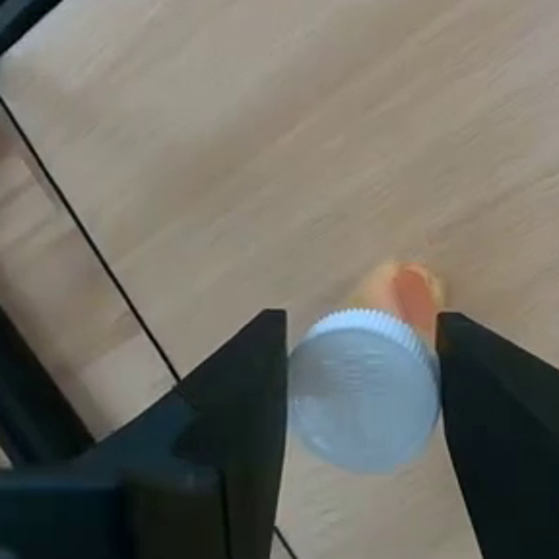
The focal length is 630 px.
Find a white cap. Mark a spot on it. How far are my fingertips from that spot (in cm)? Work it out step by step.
Where the fingertips would meet: at (364, 339), depth ≈ 11.0 cm
White cap: at (363, 367), depth ≈ 10.2 cm
Ahead = object depth - fingertip depth = 10.2 - 11.0 = -0.8 cm
Right of the fingertips ≈ -0.1 cm
Down from the fingertips ≈ 0.3 cm
Straight-line distance = √(ahead² + right² + down²) = √((-0.8)² + (-0.1)² + 0.3²) = 0.9 cm
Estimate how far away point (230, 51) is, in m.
0.161
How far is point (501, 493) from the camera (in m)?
0.078
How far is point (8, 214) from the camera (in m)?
0.237
